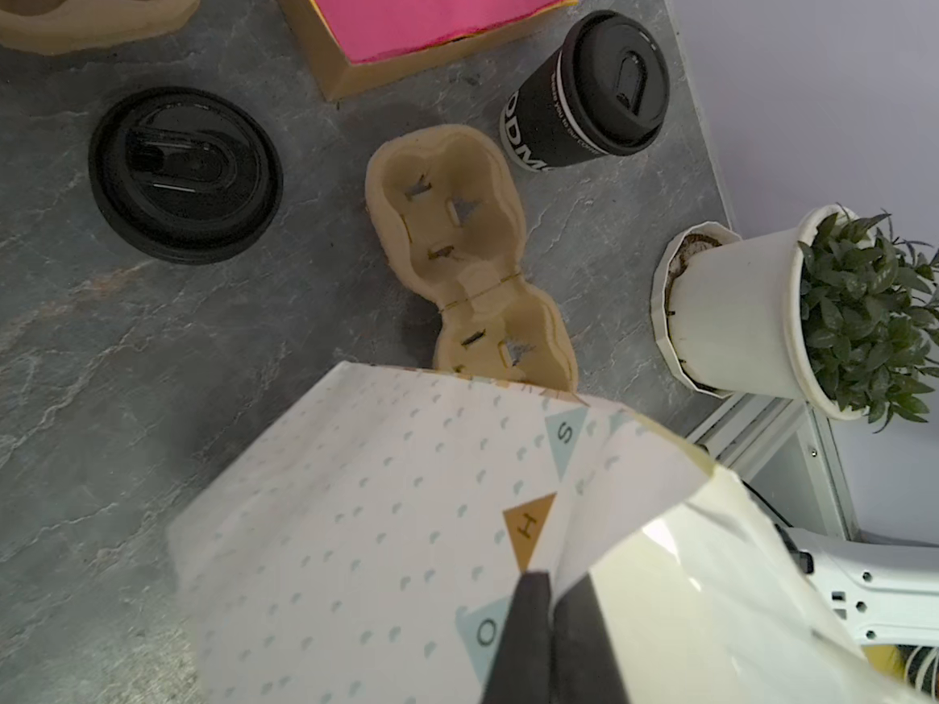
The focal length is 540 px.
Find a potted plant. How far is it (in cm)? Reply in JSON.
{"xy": [805, 306], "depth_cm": 41.2}
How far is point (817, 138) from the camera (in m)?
0.536
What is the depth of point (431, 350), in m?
0.389
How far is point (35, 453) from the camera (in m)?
0.268
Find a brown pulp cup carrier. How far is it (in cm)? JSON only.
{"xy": [468, 253], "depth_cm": 37.2}
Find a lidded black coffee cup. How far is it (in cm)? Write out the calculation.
Position in the image: (595, 95)
Edges: (543, 63), (641, 151)
Size in pixels = √((641 - 543)² + (151 - 63)²) = 132 px
Physical size ≈ 8.6 cm
Distance from the camera = focal length · physical size / size in pixels = 540 · 8.6 / 132 = 35.2 cm
